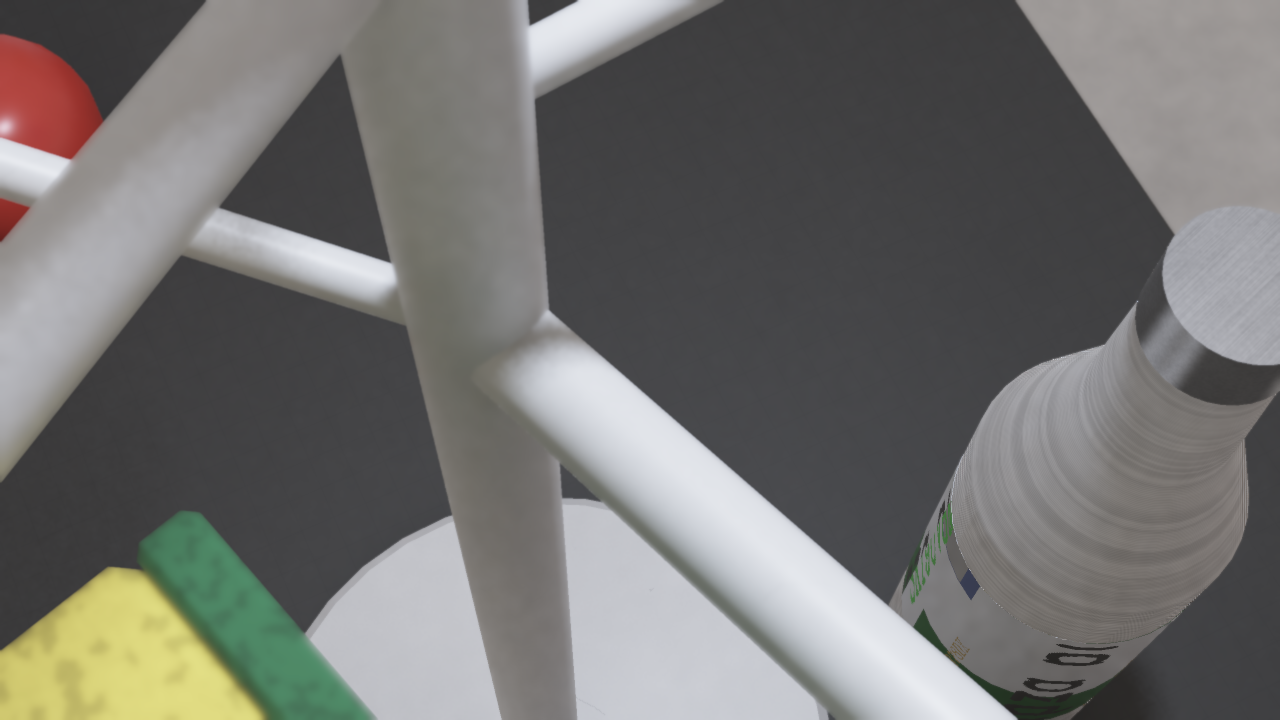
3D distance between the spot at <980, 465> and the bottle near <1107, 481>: 1.5 inches.
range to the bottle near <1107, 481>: 13.5 inches.
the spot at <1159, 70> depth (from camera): 58.6 inches.
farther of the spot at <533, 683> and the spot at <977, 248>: The spot at <977, 248>.
